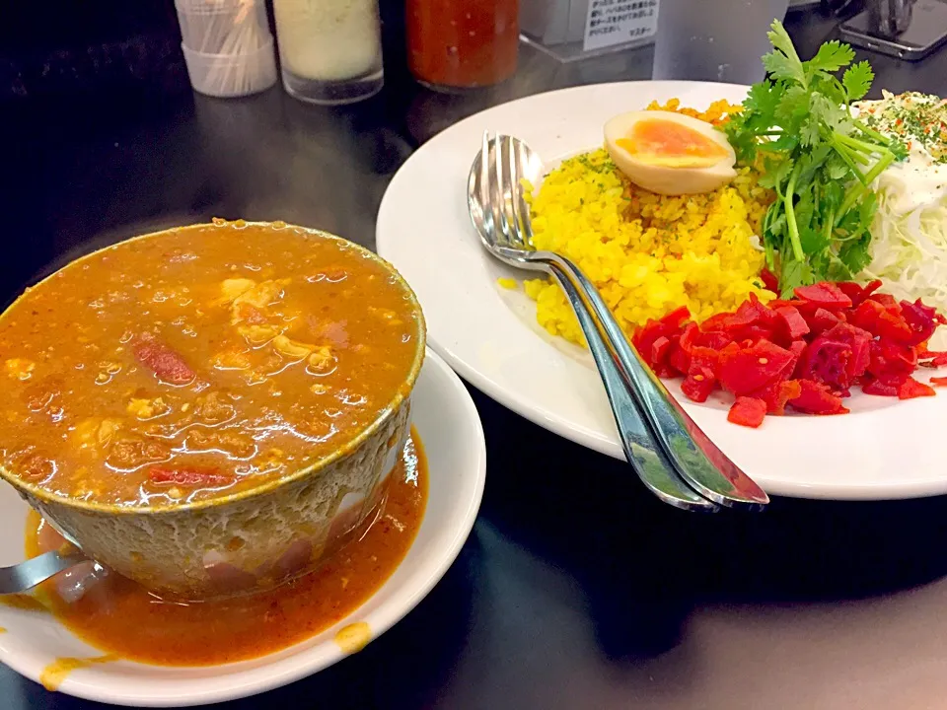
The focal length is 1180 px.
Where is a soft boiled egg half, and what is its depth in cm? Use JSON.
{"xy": [670, 152], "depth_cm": 48.3}
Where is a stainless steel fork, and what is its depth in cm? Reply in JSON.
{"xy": [610, 349], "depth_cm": 38.8}
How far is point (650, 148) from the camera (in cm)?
48.6
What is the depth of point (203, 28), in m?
0.587
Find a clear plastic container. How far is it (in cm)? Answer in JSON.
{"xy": [232, 71], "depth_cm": 61.8}
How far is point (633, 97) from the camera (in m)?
0.554
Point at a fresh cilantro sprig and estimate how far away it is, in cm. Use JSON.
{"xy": [813, 161], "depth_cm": 47.3}
